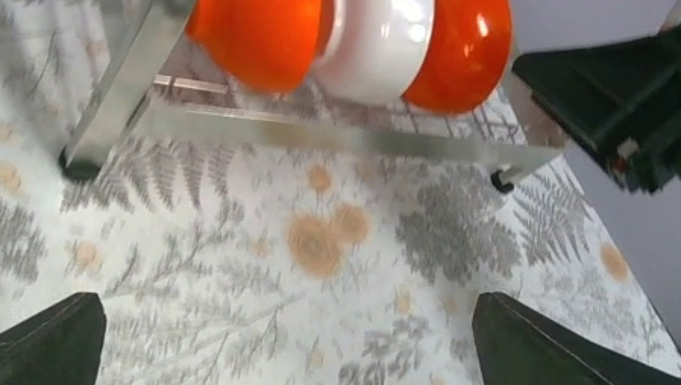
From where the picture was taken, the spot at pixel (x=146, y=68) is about 29.4 cm away.
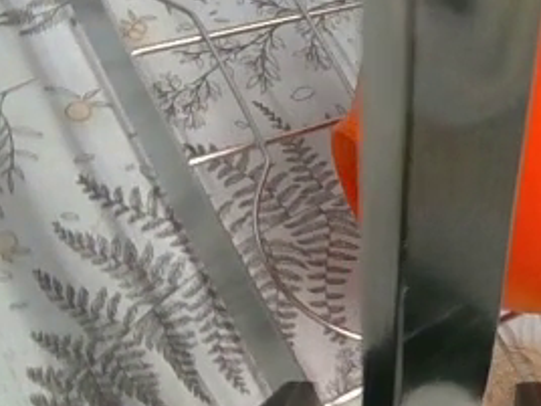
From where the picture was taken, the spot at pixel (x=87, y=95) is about 32.8 cm away.
